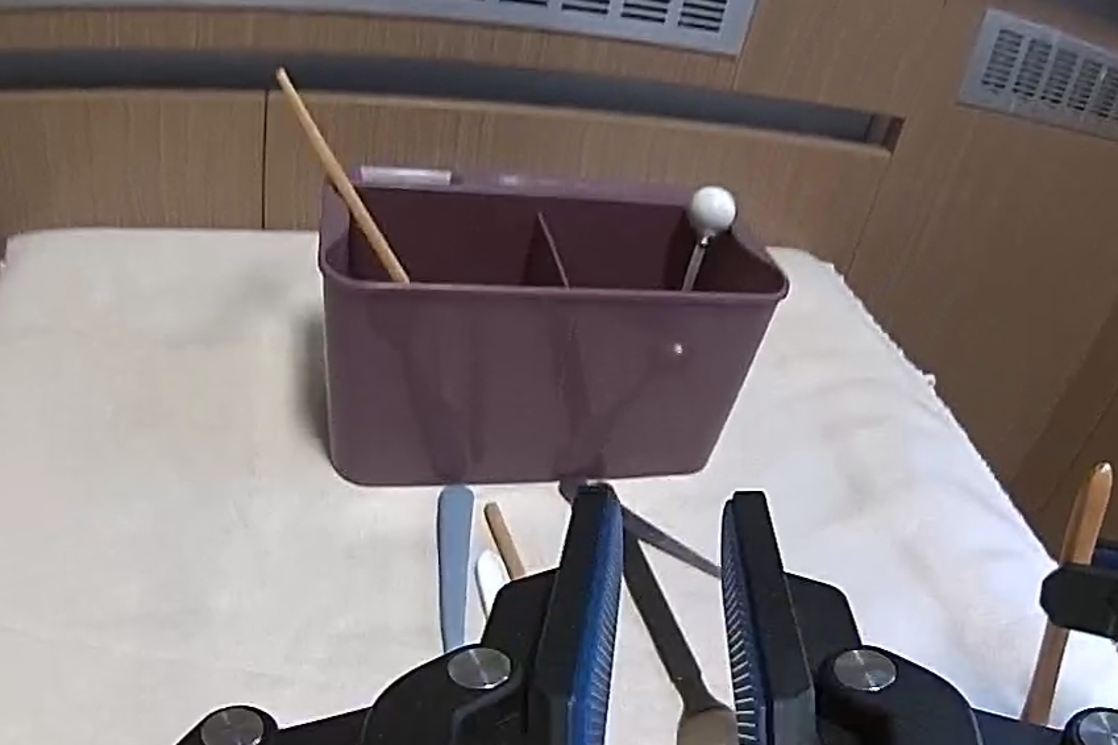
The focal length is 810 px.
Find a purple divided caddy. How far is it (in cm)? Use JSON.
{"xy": [541, 348], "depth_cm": 30.3}
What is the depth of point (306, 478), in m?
0.31
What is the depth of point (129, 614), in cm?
23.1
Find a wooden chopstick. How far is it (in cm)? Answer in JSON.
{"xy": [329, 163], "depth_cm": 30.9}
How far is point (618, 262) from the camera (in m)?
0.38
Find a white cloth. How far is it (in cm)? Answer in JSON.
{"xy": [124, 544], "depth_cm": 25.4}
